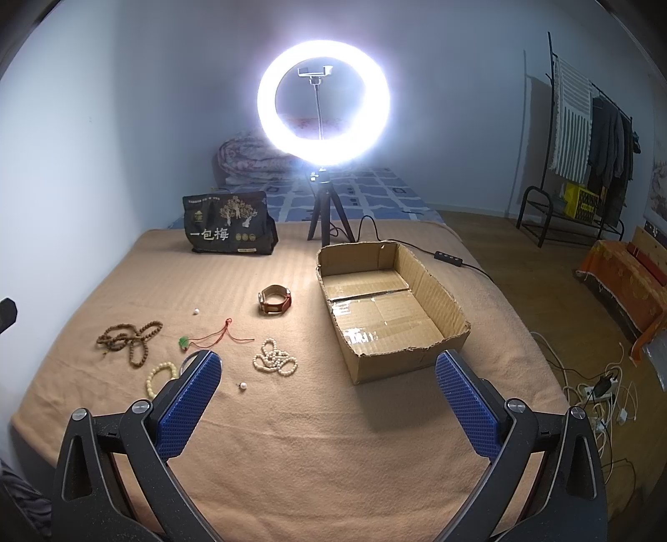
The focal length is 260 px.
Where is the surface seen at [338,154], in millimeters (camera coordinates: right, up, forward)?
(21, 245, 473)

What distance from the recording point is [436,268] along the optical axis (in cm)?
53.4

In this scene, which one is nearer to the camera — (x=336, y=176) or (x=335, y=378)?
(x=335, y=378)

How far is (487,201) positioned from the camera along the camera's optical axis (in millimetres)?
1771

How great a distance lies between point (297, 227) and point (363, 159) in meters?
1.20

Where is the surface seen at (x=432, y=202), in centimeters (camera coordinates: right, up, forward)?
(80.5, 58.2, 182.1)

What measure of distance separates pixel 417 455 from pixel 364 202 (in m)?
0.87

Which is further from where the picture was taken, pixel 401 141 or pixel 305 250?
pixel 401 141

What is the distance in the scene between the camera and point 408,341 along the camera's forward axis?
0.36 m

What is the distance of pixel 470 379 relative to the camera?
3.11 inches

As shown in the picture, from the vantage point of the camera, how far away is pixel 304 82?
0.40 meters

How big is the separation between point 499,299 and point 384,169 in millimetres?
1323

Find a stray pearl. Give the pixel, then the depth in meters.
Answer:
[242,387], 0.298 meters

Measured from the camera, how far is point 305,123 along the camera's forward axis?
1.472 ft

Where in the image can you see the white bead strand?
[275,357]

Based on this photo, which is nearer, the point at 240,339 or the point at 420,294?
the point at 240,339

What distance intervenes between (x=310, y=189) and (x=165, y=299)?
2.709 ft

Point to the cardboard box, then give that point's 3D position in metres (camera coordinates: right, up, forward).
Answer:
[392, 308], at (0.108, -0.053, 0.423)

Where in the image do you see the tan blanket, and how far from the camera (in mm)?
(292, 438), 247 mm

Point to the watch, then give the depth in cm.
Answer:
(275, 299), 45.4 cm

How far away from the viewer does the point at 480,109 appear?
135.3 centimetres

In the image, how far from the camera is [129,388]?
0.897ft
